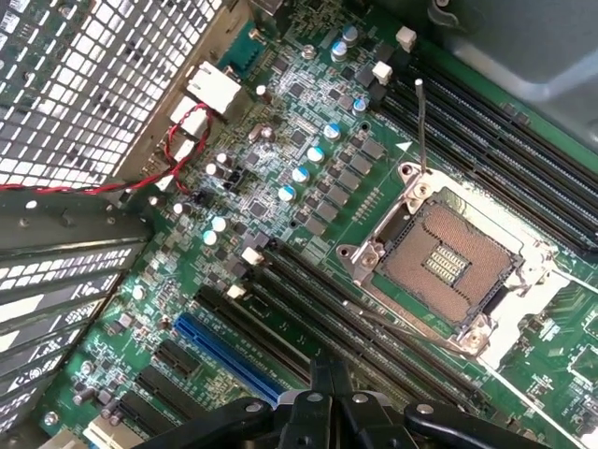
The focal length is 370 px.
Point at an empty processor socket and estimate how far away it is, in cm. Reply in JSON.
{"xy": [448, 262], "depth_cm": 19.9}
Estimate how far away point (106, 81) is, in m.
0.141
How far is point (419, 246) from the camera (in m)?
0.200
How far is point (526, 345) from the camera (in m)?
0.197
